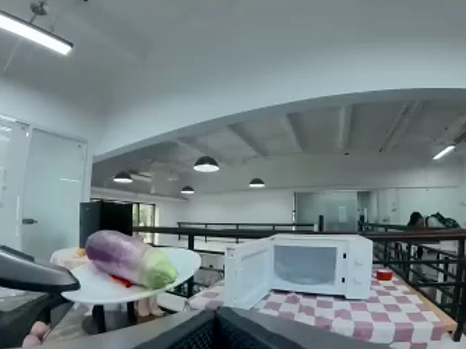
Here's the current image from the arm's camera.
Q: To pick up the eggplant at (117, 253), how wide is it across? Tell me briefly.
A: roughly 4.1 cm
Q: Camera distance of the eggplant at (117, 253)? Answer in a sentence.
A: It's about 20.0 cm away.
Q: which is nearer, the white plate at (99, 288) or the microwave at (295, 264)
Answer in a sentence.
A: I'd say the white plate.
